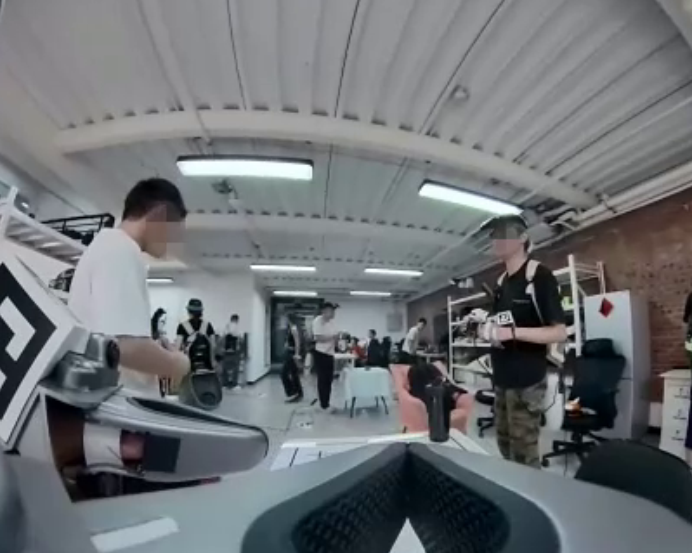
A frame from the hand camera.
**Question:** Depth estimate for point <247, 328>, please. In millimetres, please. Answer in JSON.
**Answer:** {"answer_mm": 5616}

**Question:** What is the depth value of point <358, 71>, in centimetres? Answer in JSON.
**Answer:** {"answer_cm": 166.5}

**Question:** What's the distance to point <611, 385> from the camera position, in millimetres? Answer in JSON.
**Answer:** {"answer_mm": 1350}

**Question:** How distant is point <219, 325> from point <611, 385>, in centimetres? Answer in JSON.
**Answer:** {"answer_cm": 643.1}

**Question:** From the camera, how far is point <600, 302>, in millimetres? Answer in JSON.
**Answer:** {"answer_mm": 1797}

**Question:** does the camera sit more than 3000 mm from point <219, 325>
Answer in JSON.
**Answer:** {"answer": true}

